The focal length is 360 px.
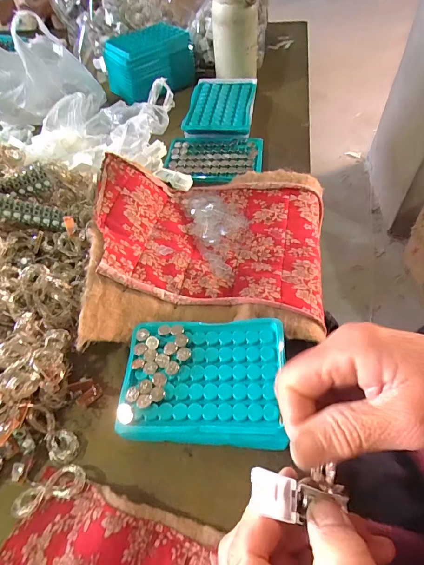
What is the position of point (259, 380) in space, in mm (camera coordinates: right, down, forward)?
(38, 78, 284)

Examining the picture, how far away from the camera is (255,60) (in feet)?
1.883

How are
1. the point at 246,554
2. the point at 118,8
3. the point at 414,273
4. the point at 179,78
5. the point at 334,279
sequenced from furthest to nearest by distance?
the point at 334,279 > the point at 414,273 > the point at 118,8 > the point at 179,78 > the point at 246,554

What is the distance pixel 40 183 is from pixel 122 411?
0.896 ft

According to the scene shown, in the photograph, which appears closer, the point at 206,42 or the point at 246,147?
the point at 246,147

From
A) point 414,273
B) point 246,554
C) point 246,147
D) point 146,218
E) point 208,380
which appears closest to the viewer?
point 246,554

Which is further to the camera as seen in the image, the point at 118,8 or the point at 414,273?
the point at 414,273

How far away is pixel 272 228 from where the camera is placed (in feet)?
1.325

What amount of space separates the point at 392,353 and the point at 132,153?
39.5cm

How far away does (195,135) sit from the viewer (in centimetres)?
52.1

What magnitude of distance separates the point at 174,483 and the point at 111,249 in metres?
0.212

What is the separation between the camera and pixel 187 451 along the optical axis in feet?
0.923

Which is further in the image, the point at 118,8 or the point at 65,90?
the point at 118,8

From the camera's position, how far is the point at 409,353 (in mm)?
182

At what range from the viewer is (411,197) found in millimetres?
1147

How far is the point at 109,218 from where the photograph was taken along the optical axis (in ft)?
1.266

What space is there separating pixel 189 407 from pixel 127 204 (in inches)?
9.27

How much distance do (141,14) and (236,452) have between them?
792 millimetres

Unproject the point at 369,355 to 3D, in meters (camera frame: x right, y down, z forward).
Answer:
(0.082, 0.038, 0.187)

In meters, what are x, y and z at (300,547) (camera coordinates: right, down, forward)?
(0.048, 0.144, 0.194)

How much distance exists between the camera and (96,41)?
2.310 feet

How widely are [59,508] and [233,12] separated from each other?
24.48 inches

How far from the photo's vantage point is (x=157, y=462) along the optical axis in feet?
0.918
